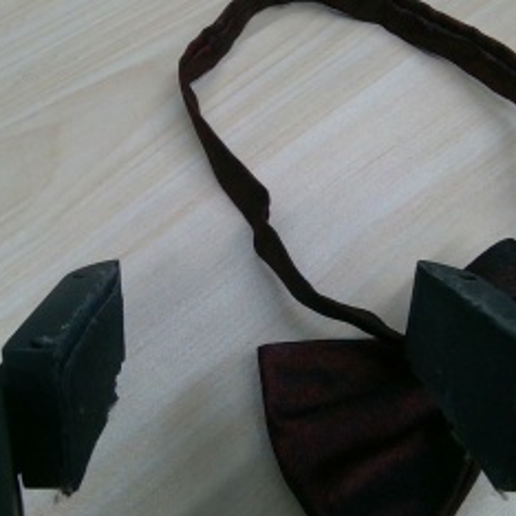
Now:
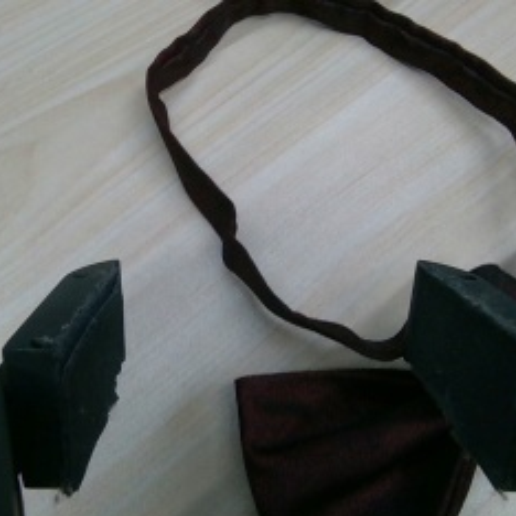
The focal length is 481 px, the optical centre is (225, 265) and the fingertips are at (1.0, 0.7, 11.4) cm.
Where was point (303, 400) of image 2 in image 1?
[324, 367]
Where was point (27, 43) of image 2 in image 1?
[52, 29]
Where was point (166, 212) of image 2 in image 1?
[189, 189]
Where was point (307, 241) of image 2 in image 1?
[326, 218]
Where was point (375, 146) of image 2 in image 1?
[393, 128]
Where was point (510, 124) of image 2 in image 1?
out of view
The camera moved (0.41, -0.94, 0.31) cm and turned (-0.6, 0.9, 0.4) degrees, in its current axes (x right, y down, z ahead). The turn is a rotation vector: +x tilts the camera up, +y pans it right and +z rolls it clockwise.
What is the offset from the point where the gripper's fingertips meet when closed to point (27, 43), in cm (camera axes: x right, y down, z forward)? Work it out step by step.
In image 1: (52, 29)
Lens distortion: small
With the camera's turn undone = (52, 29) rotated by (0.6, -0.9, -0.4) degrees = (41, 23)
Parallax in y = 23 - 43 = -20 px
Pixels from centre = 23 - 265 = -242 px
Depth = (focal length * move down - pixels from centre * move ahead) / parallax = (481 * (-0.94) - (-242) * 0.31) / (-20) = (-452.14 - (-75.02)) / (-20) = -377.12 / (-20) = 18.9 cm
Right of the camera = (x - centre x) * depth / focal length = (27 - 225) * 18.9 / 481 = -7.8 cm
Down from the camera = (y - centre y) * depth / focal length = (43 - 265) * 18.9 / 481 = -8.7 cm
From the fingertips = (right, down, depth) - fingertips = (-7.8, -8.7, 18.9) - (1.0, 0.7, 11.4) = (-8.8, -9.4, 7.5) cm
Between the fingers? no
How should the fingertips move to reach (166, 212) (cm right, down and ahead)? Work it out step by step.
In image 1: (189, 189)
Lens distortion: small
With the camera's turn undone = (189, 189) rotated by (0.6, -0.9, -0.4) degrees = (181, 184)
Parallax in y = 184 - 212 = -28 px
Pixels from centre = 184 - 265 = -81 px
Depth = (focal length * move down - pixels from centre * move ahead) / parallax = (481 * (-0.94) - (-81) * 0.31) / (-28) = (-452.14 - (-25.11)) / (-28) = -427.03 / (-28) = 15.3 cm
Right of the camera = (x - centre x) * depth / focal length = (166 - 225) * 15.3 / 481 = -1.9 cm
Down from the camera = (y - centre y) * depth / focal length = (212 - 265) * 15.3 / 481 = -1.7 cm
From the fingertips = (right, down, depth) - fingertips = (-1.9, -1.7, 15.3) - (1.0, 0.7, 11.4) = (-2.9, -2.4, 3.9) cm
Between the fingers? no
